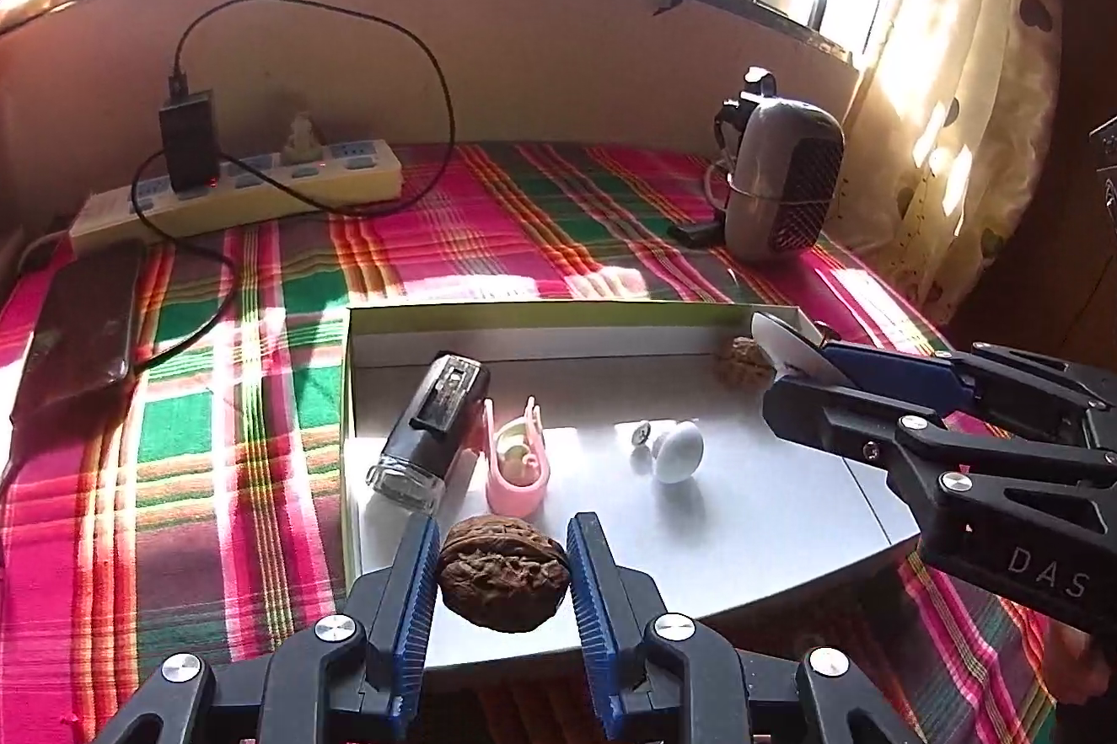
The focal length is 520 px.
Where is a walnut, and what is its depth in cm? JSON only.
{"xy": [502, 575], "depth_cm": 10.4}
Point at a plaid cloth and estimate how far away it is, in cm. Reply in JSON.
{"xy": [189, 529], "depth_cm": 16.7}
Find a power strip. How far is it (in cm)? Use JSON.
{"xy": [362, 172], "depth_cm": 33.8}
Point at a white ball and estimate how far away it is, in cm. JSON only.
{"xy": [676, 453], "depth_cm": 19.6}
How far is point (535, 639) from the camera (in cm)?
15.7
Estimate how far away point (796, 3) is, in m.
0.467
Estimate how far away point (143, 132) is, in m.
0.336
